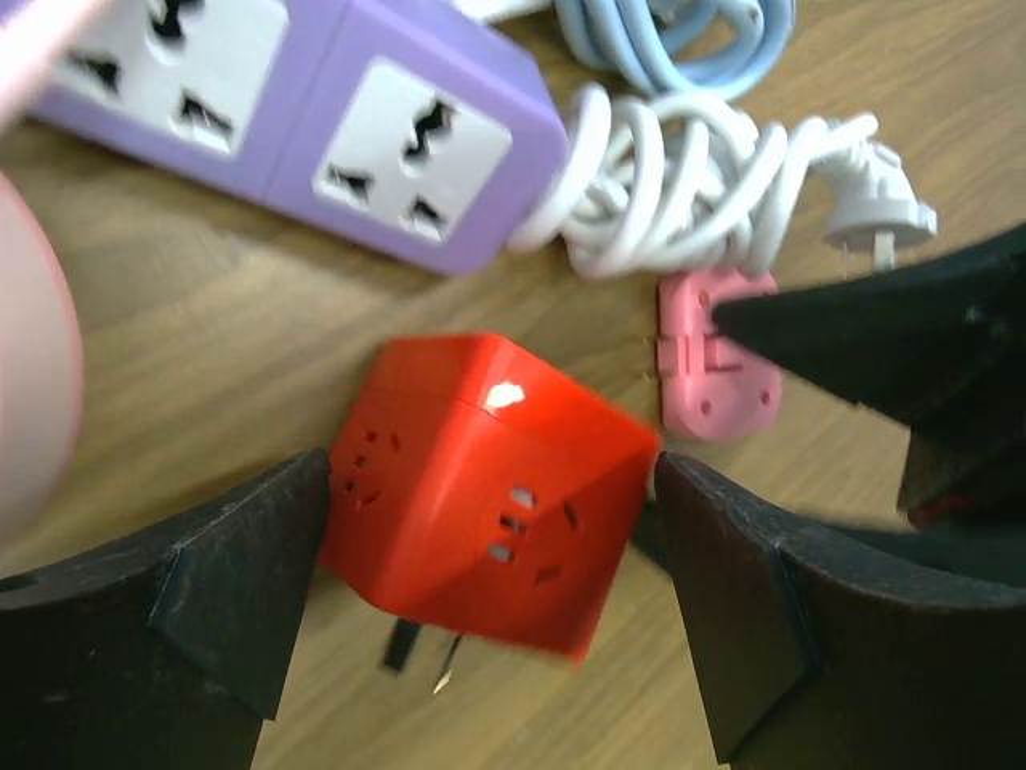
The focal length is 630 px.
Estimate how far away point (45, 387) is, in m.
0.10
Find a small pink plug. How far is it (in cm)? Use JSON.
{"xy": [722, 392], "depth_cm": 23.5}
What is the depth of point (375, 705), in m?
0.18
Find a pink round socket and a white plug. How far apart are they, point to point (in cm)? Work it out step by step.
Pink round socket: at (40, 340), depth ~ 9.5 cm
White plug: at (877, 217), depth ~ 20.2 cm
Gap across the image ~ 19.6 cm
Depth gap = 20.2 - 9.5 = 10.7 cm
Straight-line distance = sqrt(gap across the image**2 + depth gap**2) = sqrt(19.6**2 + 10.7**2) = 22.3 cm
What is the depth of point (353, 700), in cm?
17.6
